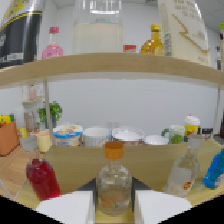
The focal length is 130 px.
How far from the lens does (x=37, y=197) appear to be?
0.386 ft

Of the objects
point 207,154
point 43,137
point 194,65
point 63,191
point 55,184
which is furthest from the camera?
point 43,137

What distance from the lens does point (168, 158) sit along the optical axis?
0.236 m

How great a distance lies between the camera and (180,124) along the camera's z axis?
6.698ft

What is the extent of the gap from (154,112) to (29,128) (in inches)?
72.40

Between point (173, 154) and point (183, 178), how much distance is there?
15.0cm

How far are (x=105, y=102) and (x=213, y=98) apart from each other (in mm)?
2202

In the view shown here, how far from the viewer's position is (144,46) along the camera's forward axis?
0.186 metres

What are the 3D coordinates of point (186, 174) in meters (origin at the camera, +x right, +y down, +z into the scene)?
(0.085, 0.070, 0.112)

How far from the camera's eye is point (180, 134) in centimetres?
54.7

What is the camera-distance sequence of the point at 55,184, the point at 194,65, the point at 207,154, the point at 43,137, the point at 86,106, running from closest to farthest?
1. the point at 194,65
2. the point at 55,184
3. the point at 207,154
4. the point at 43,137
5. the point at 86,106

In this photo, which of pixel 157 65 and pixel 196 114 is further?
pixel 196 114

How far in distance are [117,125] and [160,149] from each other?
175.3 centimetres

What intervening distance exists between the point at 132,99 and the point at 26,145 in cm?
188.7

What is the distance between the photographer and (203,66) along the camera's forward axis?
0.208ft

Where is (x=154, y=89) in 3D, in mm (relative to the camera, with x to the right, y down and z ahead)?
(672, -359, 1899)

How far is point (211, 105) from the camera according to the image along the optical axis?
1979 millimetres

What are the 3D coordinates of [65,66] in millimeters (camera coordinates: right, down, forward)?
(-26, -26, 64)

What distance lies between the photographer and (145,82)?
6.145 ft

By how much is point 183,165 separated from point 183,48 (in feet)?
0.406

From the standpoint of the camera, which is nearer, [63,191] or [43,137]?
[63,191]

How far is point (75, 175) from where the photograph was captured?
0.192 meters

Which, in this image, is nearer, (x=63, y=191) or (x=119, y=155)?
(x=119, y=155)
